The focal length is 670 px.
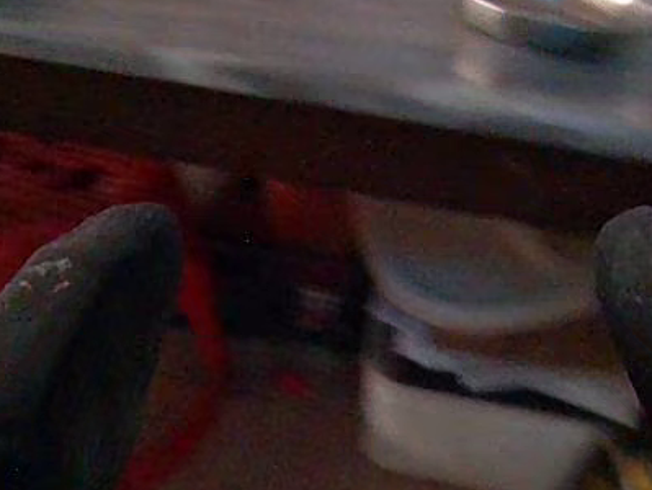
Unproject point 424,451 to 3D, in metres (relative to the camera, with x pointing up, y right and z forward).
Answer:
(-0.278, 0.133, 0.914)

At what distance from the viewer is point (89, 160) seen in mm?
706

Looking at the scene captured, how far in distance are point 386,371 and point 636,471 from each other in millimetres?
358

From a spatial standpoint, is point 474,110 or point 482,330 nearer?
point 474,110

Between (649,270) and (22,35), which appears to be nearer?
(649,270)

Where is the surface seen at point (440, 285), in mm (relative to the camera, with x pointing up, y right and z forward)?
(-49, 143, 830)

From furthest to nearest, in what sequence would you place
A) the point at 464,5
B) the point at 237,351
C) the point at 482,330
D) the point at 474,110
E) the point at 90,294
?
1. the point at 237,351
2. the point at 482,330
3. the point at 464,5
4. the point at 474,110
5. the point at 90,294

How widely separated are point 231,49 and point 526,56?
17.7cm

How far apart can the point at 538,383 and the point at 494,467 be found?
0.568ft

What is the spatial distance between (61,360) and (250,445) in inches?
36.27

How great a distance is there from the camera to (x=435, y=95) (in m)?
0.355

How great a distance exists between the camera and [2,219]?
0.623m

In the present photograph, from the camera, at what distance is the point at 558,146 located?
13.93 inches

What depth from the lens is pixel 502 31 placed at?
0.408 metres

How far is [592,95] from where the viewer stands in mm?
361

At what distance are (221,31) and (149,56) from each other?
0.046 m

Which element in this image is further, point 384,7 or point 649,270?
point 384,7

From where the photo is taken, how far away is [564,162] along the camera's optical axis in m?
0.359

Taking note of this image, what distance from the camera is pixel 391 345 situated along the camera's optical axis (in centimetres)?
83.2

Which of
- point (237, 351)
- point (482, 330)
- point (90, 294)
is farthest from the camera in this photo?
point (237, 351)

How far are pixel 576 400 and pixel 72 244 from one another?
822 millimetres

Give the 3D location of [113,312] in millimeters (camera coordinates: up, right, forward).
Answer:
(-8, -24, 76)

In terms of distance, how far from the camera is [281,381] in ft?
3.368
